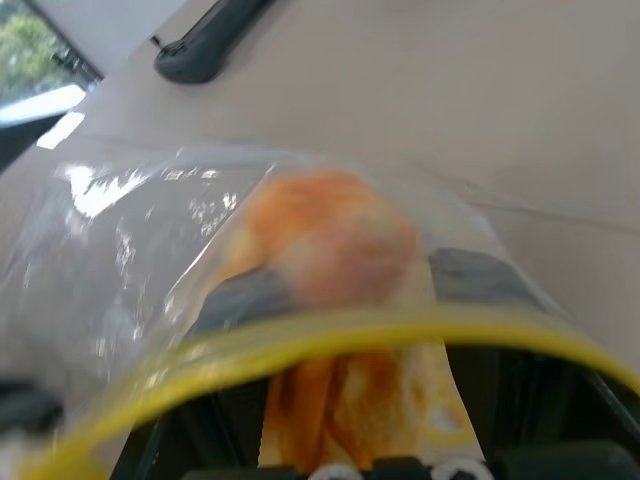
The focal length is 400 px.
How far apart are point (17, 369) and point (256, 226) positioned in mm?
170

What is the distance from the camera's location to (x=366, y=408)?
8.0 cm

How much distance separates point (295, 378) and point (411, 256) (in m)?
0.036

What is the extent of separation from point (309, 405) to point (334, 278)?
26 mm

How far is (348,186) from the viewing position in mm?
113

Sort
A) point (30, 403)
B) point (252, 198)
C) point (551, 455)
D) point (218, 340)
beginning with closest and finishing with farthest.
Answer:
point (551, 455) → point (218, 340) → point (252, 198) → point (30, 403)

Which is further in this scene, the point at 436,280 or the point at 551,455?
the point at 436,280

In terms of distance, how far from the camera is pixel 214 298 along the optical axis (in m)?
0.079

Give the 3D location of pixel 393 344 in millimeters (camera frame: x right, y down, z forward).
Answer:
(15, 19, 71)

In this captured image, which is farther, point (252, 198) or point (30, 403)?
point (30, 403)

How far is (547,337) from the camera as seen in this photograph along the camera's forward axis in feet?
0.205

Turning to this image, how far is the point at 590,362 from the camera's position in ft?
0.195

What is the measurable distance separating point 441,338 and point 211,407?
42 millimetres

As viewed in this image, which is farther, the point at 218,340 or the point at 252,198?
the point at 252,198

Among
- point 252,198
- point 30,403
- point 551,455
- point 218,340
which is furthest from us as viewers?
point 30,403

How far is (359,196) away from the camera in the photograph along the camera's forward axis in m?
0.109

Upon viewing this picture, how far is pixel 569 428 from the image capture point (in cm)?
6.0

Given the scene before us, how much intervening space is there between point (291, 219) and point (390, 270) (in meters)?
0.028

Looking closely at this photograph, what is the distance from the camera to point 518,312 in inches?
2.74

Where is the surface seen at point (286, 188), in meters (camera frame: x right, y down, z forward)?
(-0.008, -0.014, 0.111)

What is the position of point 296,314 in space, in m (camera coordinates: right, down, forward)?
(-0.003, 0.015, 0.076)

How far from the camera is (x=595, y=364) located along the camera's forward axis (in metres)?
0.059

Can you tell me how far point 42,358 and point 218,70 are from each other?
300 millimetres
